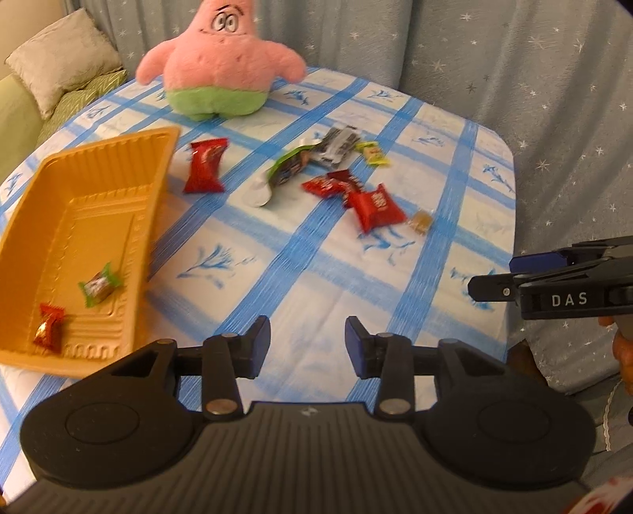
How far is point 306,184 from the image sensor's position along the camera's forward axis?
31.6 cm

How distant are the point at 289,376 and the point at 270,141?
0.29 m

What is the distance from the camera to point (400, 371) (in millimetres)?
74

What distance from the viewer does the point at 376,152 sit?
355mm

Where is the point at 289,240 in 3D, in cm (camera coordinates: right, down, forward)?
(-1.9, -0.9, 28.2)

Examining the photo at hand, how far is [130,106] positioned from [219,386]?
0.58 m

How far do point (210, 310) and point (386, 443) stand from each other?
0.21 m

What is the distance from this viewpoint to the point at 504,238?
297mm

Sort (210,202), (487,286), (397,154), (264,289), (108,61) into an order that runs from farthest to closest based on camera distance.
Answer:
(108,61)
(397,154)
(210,202)
(264,289)
(487,286)

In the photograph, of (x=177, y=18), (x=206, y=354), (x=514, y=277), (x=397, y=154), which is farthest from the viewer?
(x=177, y=18)

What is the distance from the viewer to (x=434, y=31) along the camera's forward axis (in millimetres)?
436

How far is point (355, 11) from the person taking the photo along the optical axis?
418mm

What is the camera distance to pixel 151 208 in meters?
0.22

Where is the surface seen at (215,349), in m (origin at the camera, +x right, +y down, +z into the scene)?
(-0.030, 0.032, 0.088)

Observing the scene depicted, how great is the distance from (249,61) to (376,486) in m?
0.42

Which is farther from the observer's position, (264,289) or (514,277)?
(264,289)

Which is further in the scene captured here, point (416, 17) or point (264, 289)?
point (416, 17)

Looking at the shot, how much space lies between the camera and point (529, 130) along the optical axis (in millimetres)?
437

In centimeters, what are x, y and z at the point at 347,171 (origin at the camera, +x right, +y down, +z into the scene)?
(4.4, -9.1, 32.8)

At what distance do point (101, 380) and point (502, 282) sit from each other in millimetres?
208

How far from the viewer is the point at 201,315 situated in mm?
235

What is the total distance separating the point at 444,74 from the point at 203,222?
0.57m
